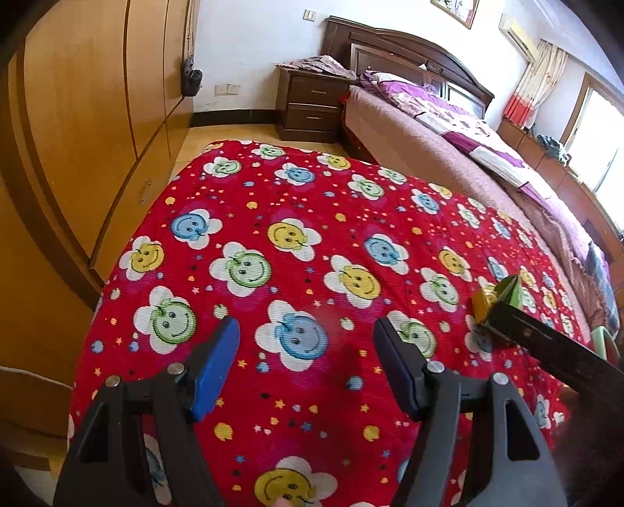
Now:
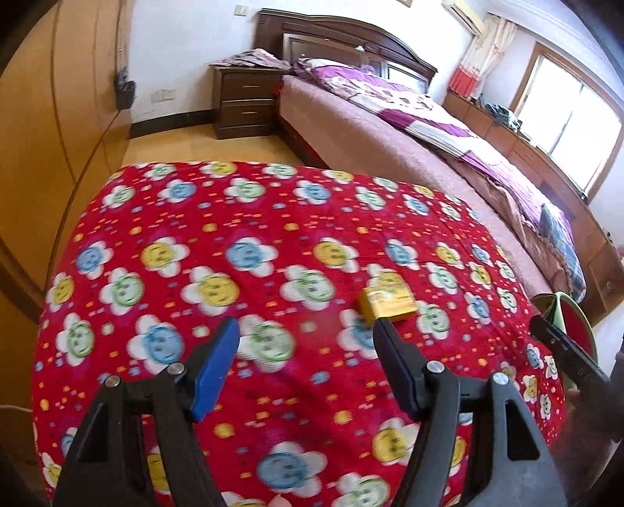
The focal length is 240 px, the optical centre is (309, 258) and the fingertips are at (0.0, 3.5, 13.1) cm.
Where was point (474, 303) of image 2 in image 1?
[547, 323]
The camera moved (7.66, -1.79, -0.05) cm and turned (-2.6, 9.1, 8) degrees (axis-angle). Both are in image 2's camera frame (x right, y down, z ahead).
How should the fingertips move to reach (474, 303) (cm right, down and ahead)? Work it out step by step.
Match in image 1: (547, 323)
Lens distortion: too large to triangulate
Depth ≈ 21.0 cm
Right of the camera ≈ 17.8 cm
Down from the camera ≈ 4.9 cm
Offset = (right, down, depth) - fingertips = (17.8, 4.9, 21.0) - (0.0, 3.5, 13.1) = (17.8, 1.4, 7.9) cm
Between the fingers? no
